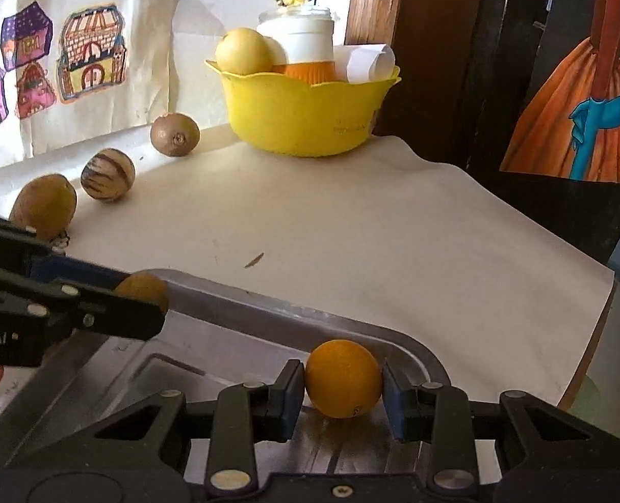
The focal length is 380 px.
In terms of distance to the camera, between the surface at (434, 241) and the surface at (214, 156) the larger belongs to the surface at (214, 156).
Relative to the camera, the small orange seen at (344, 379) sits at a depth of 13.5 centimeters.
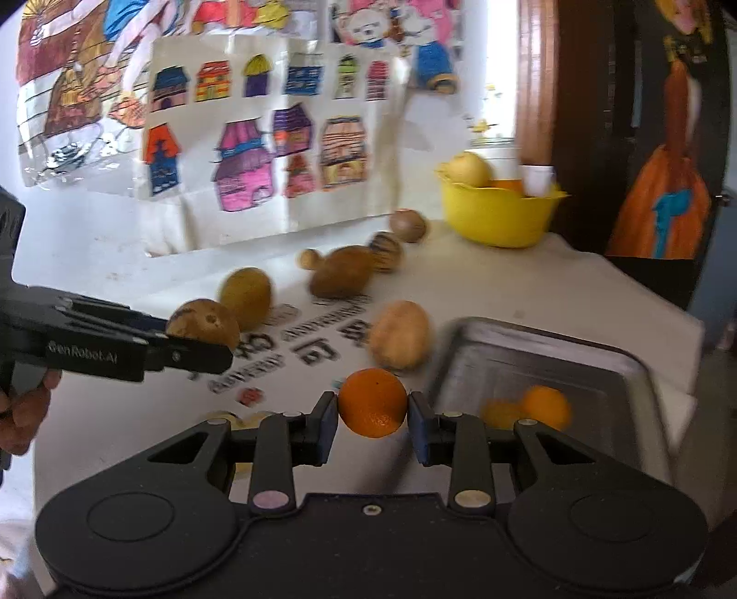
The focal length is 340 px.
In terms of distance to the camera, between the orange seen at (373, 401) and the surface at (165, 304) the larger belongs to the surface at (165, 304).
Relative to the camera, the surface at (296, 370) sits at a depth of 27.1 centimeters.
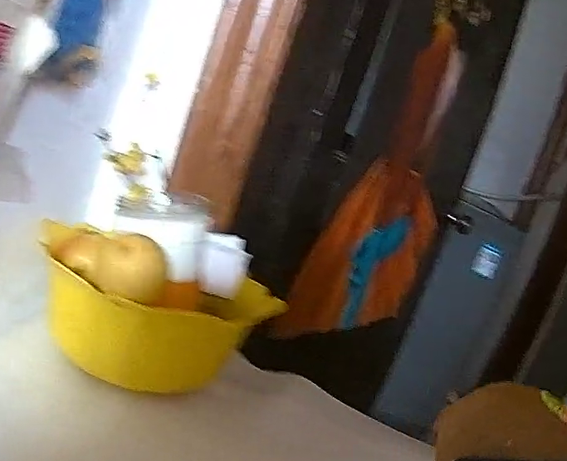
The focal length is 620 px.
In terms of distance to the camera, between the surface at (125, 366) and the surface at (554, 111) the larger belongs to the surface at (554, 111).
Relative to the camera, the surface at (67, 285) sits at a depth of 46.0 centimeters.
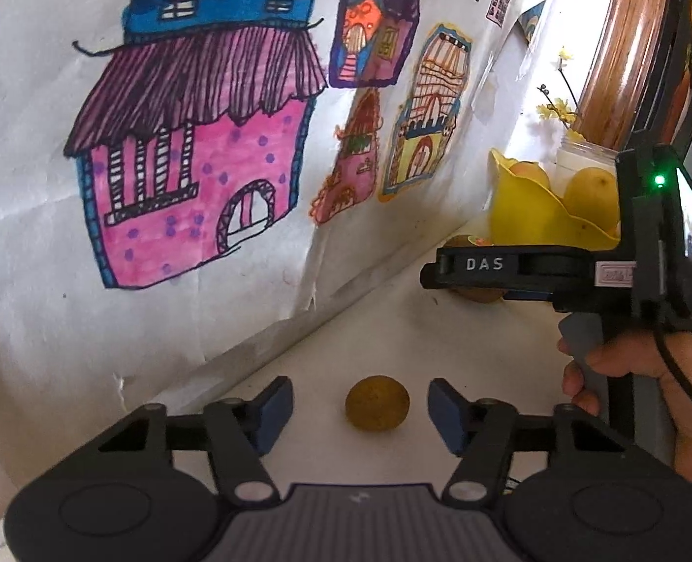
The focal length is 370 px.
In terms of distance to the camera, between the surface at (498, 154) and the surface at (414, 36) the larger belongs to the surface at (498, 154).
Relative to the camera, the surface at (602, 179) sits at a depth of 22.7 centimeters.
